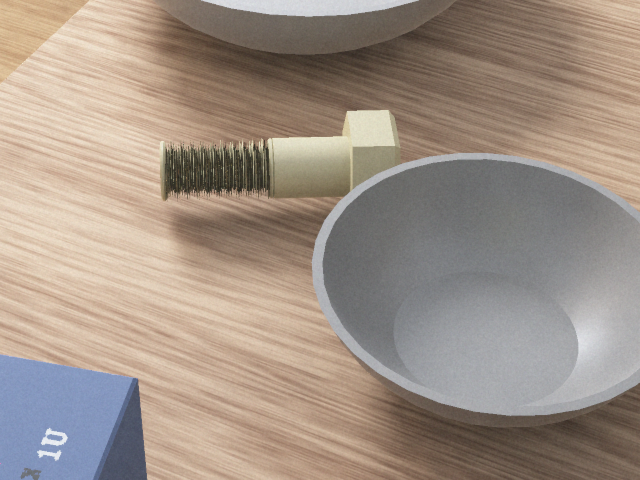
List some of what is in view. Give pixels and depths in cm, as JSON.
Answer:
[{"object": "bolt", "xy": [287, 162], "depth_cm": 41.6}]

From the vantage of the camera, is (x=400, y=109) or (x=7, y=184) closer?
(x=7, y=184)

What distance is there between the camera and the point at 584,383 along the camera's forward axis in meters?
0.374

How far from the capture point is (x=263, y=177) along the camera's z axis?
41.8cm

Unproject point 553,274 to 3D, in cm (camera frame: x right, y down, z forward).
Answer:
(7.1, 1.1, 40.6)

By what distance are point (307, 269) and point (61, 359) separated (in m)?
0.081

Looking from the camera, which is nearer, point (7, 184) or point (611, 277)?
point (611, 277)

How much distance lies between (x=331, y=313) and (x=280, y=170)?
2.86 inches

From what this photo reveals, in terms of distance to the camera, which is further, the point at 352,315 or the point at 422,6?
the point at 422,6

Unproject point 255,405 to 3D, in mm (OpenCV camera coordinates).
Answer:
(-18, 47, 374)

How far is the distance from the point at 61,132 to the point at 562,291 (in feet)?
0.593

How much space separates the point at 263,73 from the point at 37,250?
0.118 m

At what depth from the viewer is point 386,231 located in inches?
15.86

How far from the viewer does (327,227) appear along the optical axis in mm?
383

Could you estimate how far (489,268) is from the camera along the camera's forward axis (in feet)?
1.348

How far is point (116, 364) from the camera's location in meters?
0.383

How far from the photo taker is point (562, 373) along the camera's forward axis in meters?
0.381

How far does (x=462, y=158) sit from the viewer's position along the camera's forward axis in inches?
16.06
